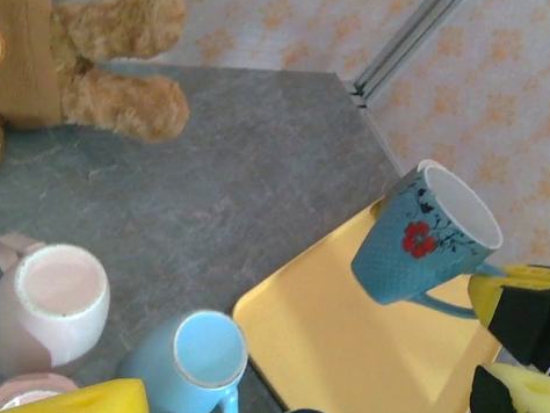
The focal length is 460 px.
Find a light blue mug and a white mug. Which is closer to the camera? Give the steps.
Light blue mug: pixel (435, 232), depth ≈ 32.0 cm
White mug: pixel (48, 308), depth ≈ 27.7 cm
Depths: 27.7 < 32.0
Closer: white mug
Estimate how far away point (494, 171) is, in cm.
72.9
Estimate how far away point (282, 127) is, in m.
0.653
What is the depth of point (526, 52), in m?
0.666
